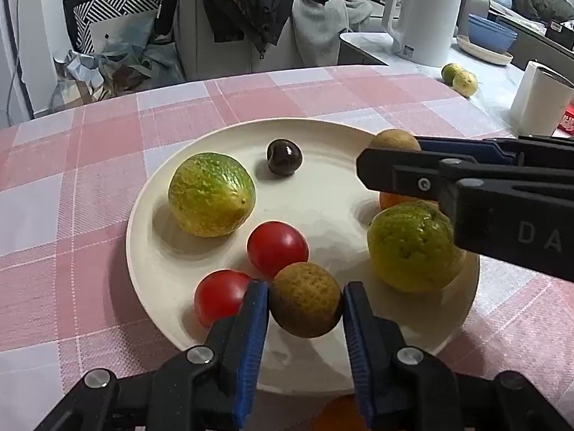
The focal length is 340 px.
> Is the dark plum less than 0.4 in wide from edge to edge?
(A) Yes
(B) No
B
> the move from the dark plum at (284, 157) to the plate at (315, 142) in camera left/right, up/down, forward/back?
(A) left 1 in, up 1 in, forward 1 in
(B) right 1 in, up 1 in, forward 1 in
B
